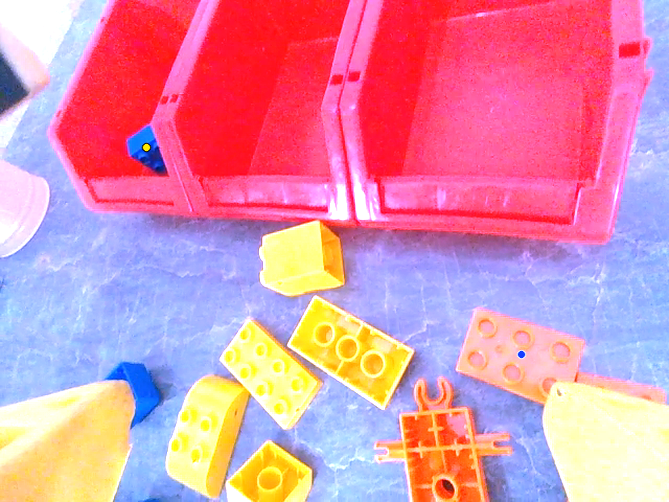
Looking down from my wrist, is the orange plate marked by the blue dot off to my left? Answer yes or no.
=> no
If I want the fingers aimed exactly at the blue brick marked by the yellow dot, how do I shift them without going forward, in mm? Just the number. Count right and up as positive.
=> [-155, 2]
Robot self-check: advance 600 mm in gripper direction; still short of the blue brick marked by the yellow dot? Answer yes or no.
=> no
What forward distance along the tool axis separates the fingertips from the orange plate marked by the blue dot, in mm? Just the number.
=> 75
